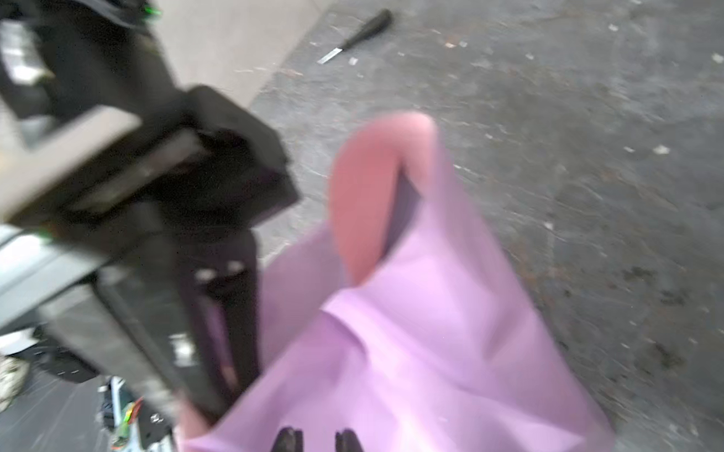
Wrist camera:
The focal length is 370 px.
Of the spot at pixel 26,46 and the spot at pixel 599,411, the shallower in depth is the spot at pixel 26,46.
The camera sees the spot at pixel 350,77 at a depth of 47.3 cm.
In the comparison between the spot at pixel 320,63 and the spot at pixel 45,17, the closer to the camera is the spot at pixel 45,17.
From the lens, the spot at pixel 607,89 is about 30.5 cm away.
